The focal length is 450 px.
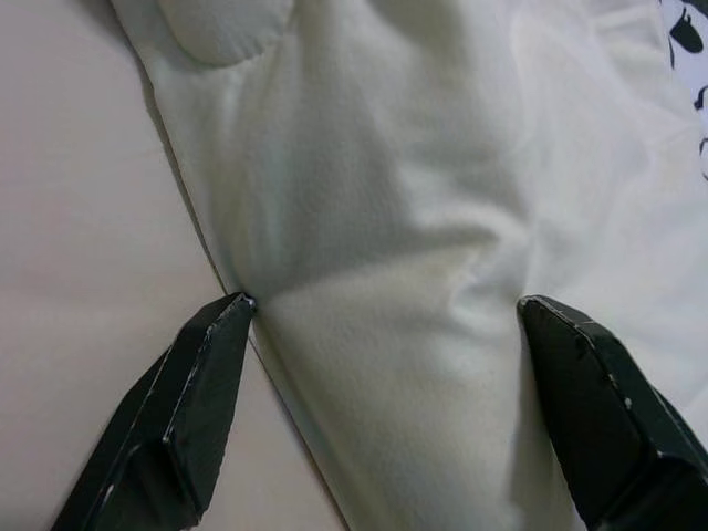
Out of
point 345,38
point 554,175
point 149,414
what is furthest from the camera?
point 554,175

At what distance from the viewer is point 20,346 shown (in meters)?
0.09

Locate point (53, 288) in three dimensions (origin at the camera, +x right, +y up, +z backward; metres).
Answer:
(-0.064, -0.005, -0.093)

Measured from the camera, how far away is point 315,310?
9.5cm

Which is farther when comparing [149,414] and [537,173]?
[537,173]

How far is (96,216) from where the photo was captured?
0.10 meters

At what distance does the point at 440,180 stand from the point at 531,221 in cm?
2.6

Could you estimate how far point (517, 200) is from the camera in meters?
0.10

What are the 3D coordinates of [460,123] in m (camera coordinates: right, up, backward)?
(0.021, 0.029, -0.092)

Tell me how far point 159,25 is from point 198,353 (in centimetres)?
8.0

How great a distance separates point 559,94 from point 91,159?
0.397 feet

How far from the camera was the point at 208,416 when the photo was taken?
79mm

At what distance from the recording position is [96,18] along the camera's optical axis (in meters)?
0.11

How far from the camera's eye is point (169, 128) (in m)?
0.11

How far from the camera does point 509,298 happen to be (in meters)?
0.10

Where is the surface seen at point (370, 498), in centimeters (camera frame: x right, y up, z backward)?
(0.2, -4.8, -9.2)

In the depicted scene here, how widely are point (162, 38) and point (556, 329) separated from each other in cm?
11.1

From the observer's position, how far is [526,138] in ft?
0.33

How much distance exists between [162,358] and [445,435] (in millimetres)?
55

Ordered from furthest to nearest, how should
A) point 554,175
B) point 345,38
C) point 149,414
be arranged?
point 554,175 > point 345,38 > point 149,414
